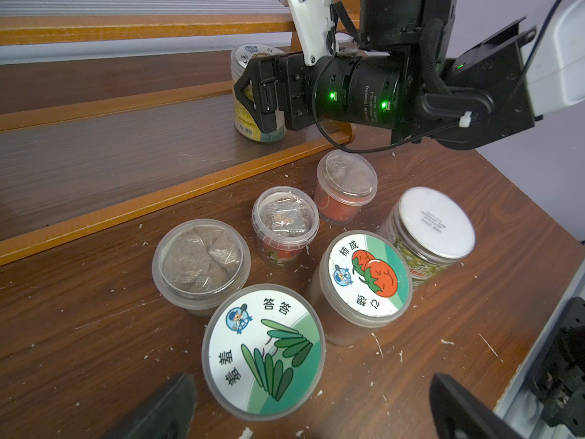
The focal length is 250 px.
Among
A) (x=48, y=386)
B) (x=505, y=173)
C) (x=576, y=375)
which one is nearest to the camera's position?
(x=48, y=386)

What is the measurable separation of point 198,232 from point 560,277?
21.56 inches

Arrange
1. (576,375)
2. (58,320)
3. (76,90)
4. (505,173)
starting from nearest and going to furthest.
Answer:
(58,320), (576,375), (76,90), (505,173)

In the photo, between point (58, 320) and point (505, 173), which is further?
point (505, 173)

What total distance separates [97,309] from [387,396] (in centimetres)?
29.1

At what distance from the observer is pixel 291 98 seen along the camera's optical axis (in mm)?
269

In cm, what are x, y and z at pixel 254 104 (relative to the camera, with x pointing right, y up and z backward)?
(-4.4, 12.7, -30.7)

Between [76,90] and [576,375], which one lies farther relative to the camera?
[76,90]

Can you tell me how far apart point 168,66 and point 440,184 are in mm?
522

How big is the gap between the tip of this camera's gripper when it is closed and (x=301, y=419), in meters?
0.167

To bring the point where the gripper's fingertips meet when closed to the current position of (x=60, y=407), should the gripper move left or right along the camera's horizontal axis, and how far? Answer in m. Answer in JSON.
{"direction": "left", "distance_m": 0.186}

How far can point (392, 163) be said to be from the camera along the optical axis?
44.2 cm

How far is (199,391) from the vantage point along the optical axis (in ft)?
0.701

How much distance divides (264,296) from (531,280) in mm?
432

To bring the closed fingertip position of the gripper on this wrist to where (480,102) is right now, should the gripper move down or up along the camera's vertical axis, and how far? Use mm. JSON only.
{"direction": "up", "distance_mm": 136}

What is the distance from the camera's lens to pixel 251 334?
0.548 ft

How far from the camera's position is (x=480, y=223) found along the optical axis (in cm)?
40.2

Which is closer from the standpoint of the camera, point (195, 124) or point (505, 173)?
point (195, 124)

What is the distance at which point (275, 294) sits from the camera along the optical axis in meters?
0.184

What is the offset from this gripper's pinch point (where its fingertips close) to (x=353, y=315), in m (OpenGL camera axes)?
(0.042, -0.015, -0.097)

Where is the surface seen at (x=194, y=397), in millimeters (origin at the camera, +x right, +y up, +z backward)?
(-38, -64, -94)

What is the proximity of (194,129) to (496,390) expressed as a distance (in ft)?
1.648

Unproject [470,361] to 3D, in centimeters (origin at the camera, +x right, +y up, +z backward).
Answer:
(21.1, -15.7, -26.9)

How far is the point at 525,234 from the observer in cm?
41.1

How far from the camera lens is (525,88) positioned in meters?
0.168

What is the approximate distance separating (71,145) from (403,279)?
41.2cm

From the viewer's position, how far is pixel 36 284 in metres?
0.240
